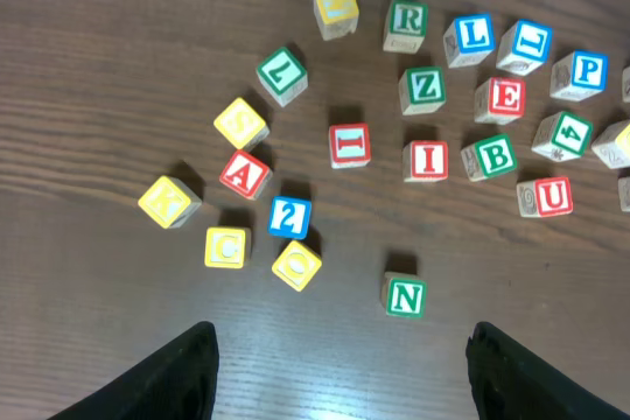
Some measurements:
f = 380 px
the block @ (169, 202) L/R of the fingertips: left
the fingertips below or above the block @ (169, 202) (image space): below
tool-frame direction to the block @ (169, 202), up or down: down
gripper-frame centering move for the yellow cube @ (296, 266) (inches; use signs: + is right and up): (-1.3, -3.9)
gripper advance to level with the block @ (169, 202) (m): 0.193
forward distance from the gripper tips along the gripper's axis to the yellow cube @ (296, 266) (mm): 177
